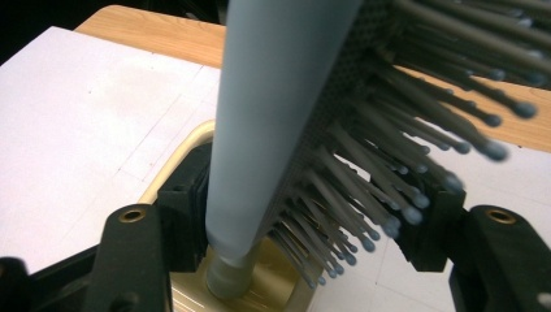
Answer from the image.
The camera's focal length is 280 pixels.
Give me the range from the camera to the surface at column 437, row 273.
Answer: 19.0 cm.
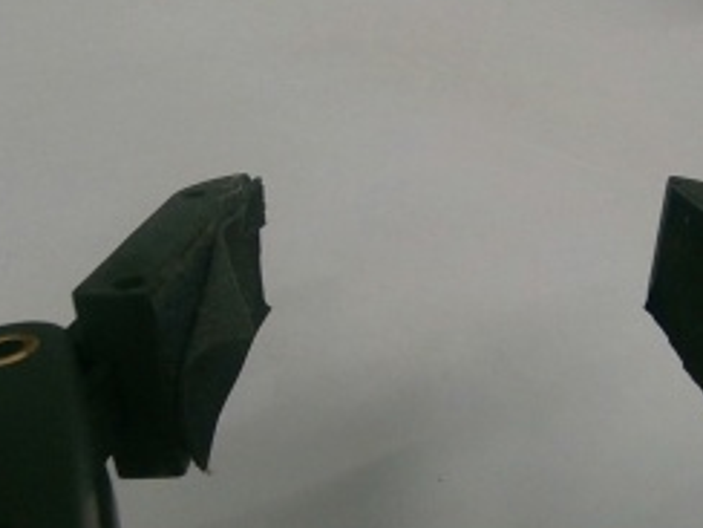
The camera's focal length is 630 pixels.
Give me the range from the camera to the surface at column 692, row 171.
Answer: 19.8 cm.
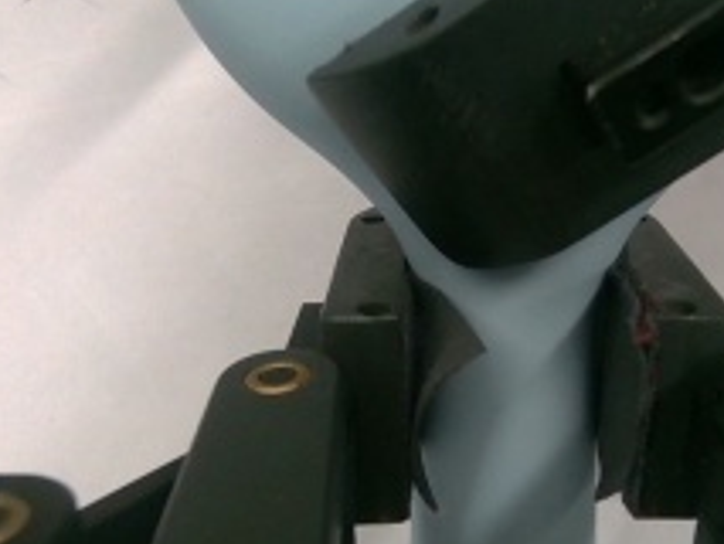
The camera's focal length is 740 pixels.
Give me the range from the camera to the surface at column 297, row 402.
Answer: 7.4 cm.
